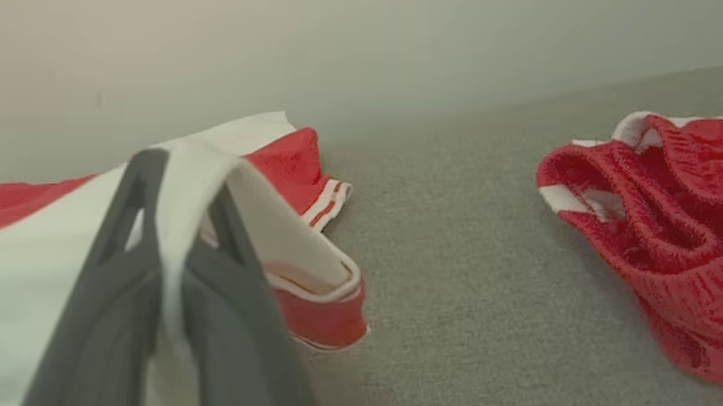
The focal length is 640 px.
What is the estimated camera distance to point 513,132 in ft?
1.37

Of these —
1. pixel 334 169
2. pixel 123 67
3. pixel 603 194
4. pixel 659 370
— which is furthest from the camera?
pixel 123 67

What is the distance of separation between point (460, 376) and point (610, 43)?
1.285 ft

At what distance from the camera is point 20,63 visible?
506 millimetres

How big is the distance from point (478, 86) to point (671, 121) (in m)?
0.27

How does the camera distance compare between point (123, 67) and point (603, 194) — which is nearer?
point (603, 194)

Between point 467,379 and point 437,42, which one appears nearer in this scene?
point 467,379

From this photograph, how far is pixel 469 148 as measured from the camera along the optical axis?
1.338ft

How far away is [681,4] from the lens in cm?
56.3

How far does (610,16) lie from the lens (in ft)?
1.84

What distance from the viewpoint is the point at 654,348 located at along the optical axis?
28.3cm

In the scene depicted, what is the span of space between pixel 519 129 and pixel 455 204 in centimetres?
8.6

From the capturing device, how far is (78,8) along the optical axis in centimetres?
48.6

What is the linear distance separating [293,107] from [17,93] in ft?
0.83

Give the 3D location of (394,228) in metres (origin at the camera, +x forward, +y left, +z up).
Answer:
(0.354, -0.016, -0.012)

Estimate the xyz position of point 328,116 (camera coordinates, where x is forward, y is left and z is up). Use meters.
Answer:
(0.579, 0.029, 0.079)

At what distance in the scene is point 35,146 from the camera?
1.828 feet

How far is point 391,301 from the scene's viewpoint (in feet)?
1.02

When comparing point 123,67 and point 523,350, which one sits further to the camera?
point 123,67

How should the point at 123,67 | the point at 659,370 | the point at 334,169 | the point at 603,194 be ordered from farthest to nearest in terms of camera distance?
the point at 123,67 > the point at 334,169 > the point at 603,194 > the point at 659,370

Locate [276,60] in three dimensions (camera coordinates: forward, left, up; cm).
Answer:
(54.0, 7.1, 12.3)

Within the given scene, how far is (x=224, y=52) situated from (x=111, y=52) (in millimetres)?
100

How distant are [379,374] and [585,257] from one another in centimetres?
11.1
